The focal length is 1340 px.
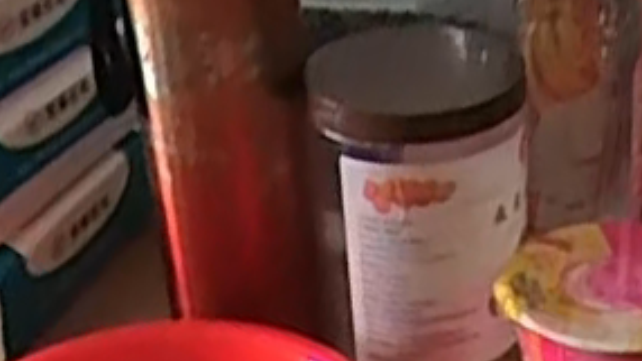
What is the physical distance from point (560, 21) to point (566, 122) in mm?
73

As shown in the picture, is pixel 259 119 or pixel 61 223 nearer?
pixel 259 119

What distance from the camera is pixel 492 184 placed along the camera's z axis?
570mm

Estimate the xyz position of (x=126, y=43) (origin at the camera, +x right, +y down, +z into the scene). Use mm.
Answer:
(-83, -59, 588)

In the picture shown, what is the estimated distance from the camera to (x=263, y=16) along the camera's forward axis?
0.573 metres

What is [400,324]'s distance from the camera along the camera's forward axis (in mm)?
594

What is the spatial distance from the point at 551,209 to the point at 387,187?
169 mm

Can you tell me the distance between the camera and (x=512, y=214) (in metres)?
0.584

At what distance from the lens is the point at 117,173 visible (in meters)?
0.733

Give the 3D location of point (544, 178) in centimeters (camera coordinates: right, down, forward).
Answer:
(11.6, -0.1, 68.7)

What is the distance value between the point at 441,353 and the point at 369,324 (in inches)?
1.42

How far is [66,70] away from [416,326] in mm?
210

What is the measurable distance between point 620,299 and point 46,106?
11.44 inches

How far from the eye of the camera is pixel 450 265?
578 mm

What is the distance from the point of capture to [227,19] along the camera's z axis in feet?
1.853

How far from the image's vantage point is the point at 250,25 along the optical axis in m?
0.565

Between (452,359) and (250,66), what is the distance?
0.530ft

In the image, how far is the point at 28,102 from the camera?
66.8 centimetres

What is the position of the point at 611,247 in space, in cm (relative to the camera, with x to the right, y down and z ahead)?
(12.9, 3.0, 58.8)
